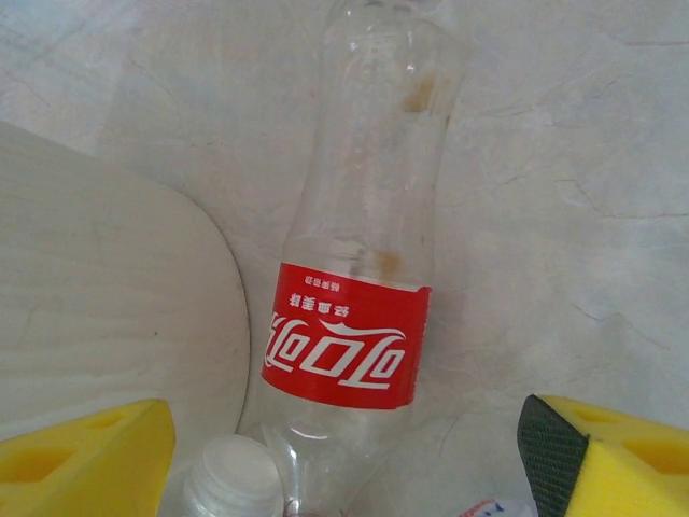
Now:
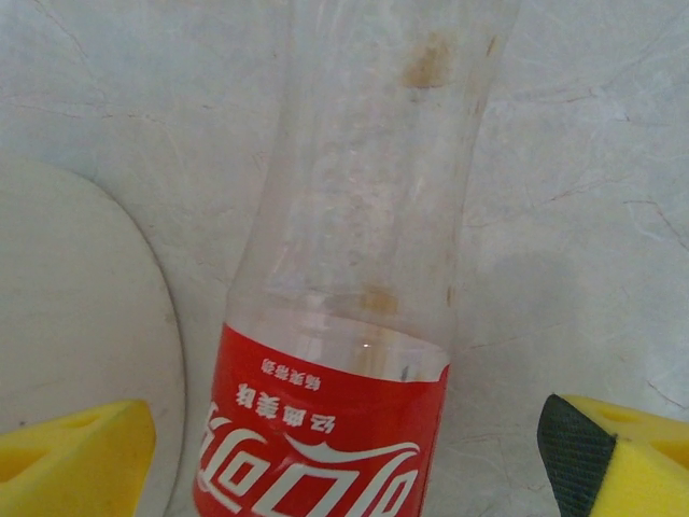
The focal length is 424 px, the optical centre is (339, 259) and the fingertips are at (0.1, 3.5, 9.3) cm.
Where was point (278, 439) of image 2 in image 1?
[315, 322]
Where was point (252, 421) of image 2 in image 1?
[299, 314]
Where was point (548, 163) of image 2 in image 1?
[503, 158]
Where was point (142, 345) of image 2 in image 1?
[221, 301]
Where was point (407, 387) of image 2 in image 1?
[395, 292]
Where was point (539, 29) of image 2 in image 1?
[494, 67]
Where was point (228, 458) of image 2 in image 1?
[285, 340]
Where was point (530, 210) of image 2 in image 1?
[491, 191]
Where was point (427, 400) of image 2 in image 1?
[410, 304]
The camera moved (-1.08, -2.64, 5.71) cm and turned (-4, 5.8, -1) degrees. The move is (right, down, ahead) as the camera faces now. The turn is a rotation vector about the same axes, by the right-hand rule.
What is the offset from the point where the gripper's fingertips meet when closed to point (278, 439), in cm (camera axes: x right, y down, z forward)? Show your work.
In image 1: (315, 322)
Lens distortion: small
Without the rotation = (315, 322) rotated by (4, -5.8, 1) degrees = (271, 292)
Parallax in y = 292 − 439 = -147 px
Pixels from centre = 292 − 259 = 33 px
Depth = (focal length × move down − pixels from centre × move ahead) ÷ parallax = (424 × (-2.64) − 33 × 5.71) ÷ (-147) = (-1119.36 − 188.43) ÷ (-147) = -1307.79 ÷ (-147) = 8.9 cm
Right of the camera = (x − centre x) × depth ÷ focal length = (278 − 339) × 8.9 ÷ 424 = -1.3 cm
Down from the camera = (y − centre y) × depth ÷ focal length = (439 − 259) × 8.9 ÷ 424 = 3.8 cm
Offset = (right, down, depth) − fingertips = (-1.3, 3.8, 8.9) − (0.1, 3.5, 9.3) = (-1.4, 0.3, -0.4) cm
Between the fingers? yes
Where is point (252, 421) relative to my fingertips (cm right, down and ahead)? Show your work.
In image 1: (299, 314)
Lens distortion: small
Without the rotation = (299, 314) rotated by (4, -5.8, 1) degrees = (255, 284)
Parallax in y = 284 − 421 = -137 px
Pixels from centre = 284 − 259 = 25 px
Depth = (focal length × move down − pixels from centre × move ahead) ÷ parallax = (424 × (-2.64) − 25 × 5.71) ÷ (-137) = (-1119.36 − 142.75) ÷ (-137) = -1262.11 ÷ (-137) = 9.2 cm
Right of the camera = (x − centre x) × depth ÷ focal length = (252 − 339) × 9.2 ÷ 424 = -1.9 cm
Down from the camera = (y − centre y) × depth ÷ focal length = (421 − 259) × 9.2 ÷ 424 = 3.5 cm
Offset = (right, down, depth) − fingertips = (-1.9, 3.5, 9.2) − (0.1, 3.5, 9.3) = (-2.0, 0.0, -0.1) cm
Between the fingers? maybe
